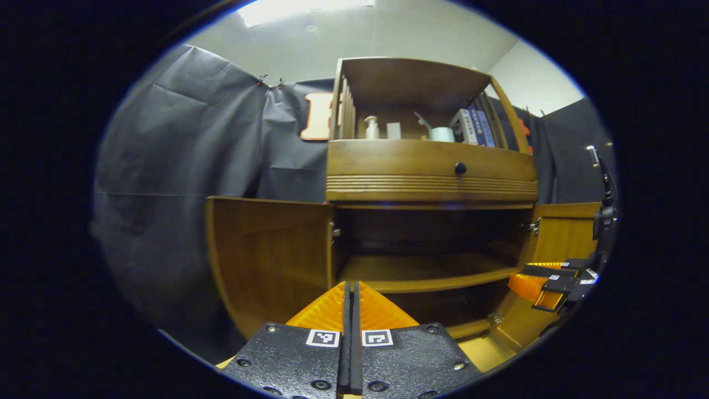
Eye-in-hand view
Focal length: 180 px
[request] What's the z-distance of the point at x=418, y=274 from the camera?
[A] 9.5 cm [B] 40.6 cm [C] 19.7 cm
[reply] B
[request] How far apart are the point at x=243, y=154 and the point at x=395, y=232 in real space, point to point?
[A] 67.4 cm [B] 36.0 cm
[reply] A
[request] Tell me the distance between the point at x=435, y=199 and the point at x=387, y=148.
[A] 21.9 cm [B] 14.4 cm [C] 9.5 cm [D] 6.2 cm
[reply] B
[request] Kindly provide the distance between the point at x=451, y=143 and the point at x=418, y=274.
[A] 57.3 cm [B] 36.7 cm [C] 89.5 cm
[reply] B
